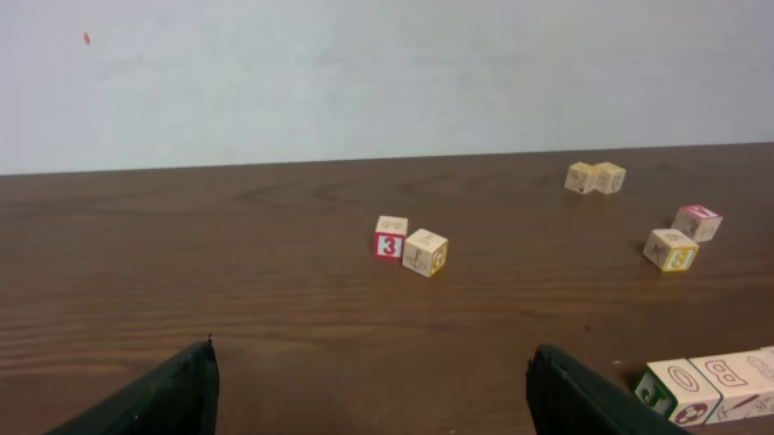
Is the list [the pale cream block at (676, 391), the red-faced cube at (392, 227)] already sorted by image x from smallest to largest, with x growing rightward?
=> no
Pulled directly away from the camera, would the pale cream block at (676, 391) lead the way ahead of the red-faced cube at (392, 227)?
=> no
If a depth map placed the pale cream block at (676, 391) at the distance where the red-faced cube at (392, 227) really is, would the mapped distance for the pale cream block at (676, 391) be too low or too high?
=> too high
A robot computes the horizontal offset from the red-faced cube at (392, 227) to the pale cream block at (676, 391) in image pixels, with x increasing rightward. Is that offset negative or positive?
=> positive
